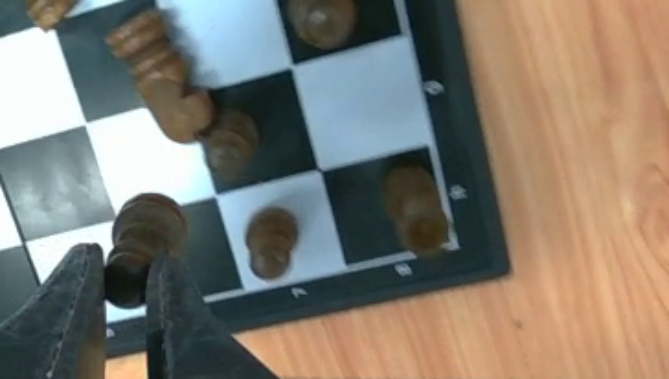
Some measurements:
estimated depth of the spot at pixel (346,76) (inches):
9.0
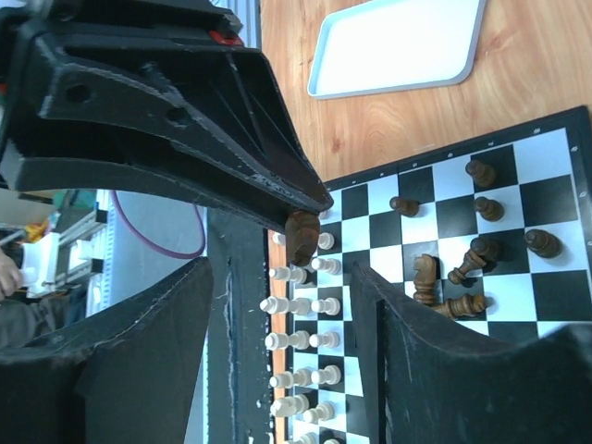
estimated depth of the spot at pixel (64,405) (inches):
2.2
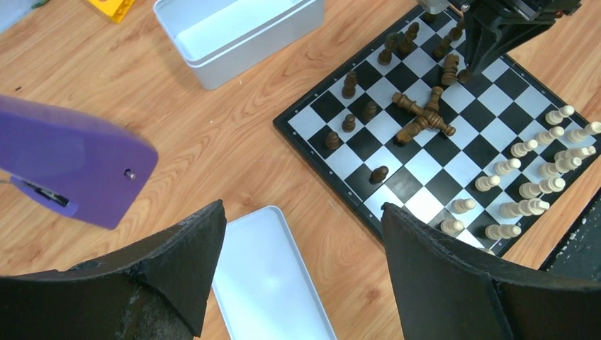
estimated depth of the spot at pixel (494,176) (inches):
12.6
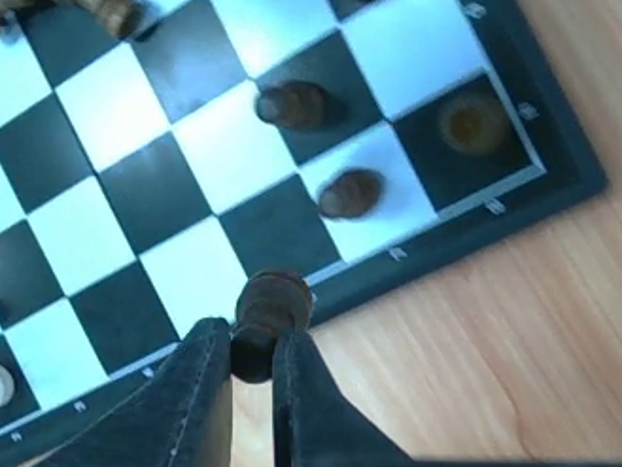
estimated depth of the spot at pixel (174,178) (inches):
10.4
